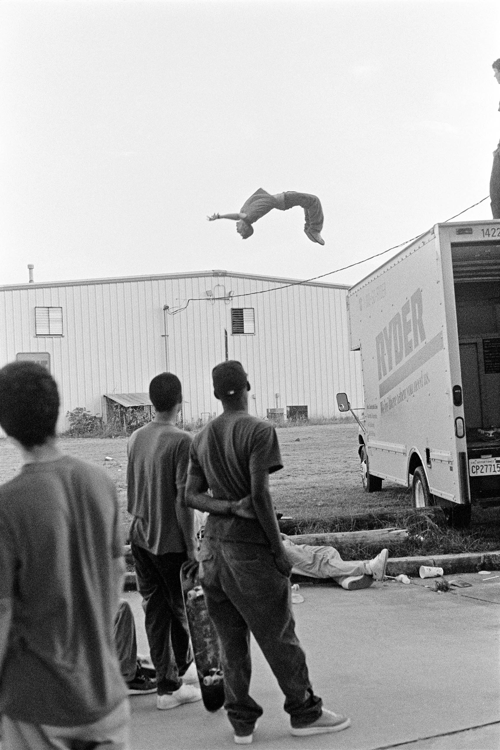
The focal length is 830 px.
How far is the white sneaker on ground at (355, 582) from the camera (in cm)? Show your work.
Opposite edges: (340, 584), (373, 580)
Real size ≈ 29.5 cm
Size in the image = √((373 - 340)² + (584 - 580)²) = 33 px
Depth = focal length · real size / size in the image = 830 · 29.5 / 33 = 742.0 cm
